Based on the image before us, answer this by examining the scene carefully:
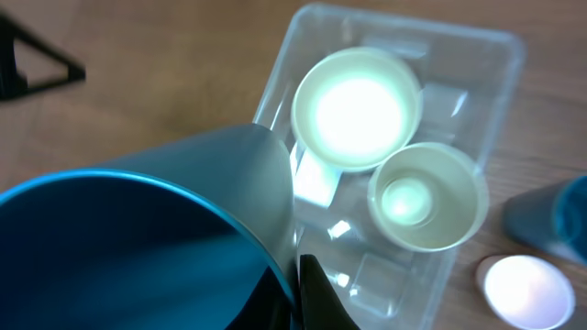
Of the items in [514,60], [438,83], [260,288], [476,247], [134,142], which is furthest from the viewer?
[134,142]

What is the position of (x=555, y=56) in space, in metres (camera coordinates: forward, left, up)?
(0.419, -0.376, 0.153)

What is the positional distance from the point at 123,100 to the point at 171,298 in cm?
66.6

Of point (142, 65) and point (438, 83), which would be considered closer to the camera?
point (438, 83)

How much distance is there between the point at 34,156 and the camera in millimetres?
739

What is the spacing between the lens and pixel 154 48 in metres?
0.670

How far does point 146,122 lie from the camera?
639 mm

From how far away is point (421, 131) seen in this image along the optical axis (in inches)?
17.96

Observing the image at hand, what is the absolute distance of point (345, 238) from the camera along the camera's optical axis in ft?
1.529

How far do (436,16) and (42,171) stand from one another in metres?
0.915

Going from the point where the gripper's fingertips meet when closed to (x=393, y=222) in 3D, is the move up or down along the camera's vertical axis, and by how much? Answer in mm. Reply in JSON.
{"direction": "down", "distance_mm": 48}

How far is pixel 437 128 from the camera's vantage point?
45.0 centimetres

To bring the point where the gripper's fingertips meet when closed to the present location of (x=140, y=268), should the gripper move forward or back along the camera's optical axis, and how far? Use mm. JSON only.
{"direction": "forward", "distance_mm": 36}

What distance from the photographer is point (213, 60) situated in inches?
24.05

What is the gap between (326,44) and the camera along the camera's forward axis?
18.07 inches

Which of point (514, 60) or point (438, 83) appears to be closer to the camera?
point (514, 60)

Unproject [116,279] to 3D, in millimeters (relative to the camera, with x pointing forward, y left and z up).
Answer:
(121, 72, -47)

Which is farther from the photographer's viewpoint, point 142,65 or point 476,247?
point 142,65

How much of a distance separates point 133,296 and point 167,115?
1.832ft

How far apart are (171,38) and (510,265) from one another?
2.370 feet

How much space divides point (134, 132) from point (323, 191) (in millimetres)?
439

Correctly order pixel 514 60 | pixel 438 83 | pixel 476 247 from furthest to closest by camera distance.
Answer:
1. pixel 438 83
2. pixel 476 247
3. pixel 514 60

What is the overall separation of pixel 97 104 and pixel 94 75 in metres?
0.081

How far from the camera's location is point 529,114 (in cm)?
41.6

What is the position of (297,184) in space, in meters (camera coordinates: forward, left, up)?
(0.501, -0.011, -0.035)

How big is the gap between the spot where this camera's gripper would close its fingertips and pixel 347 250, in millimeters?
391

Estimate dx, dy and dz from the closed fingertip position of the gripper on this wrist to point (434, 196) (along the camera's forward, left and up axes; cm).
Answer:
(29.5, -18.9, -0.8)
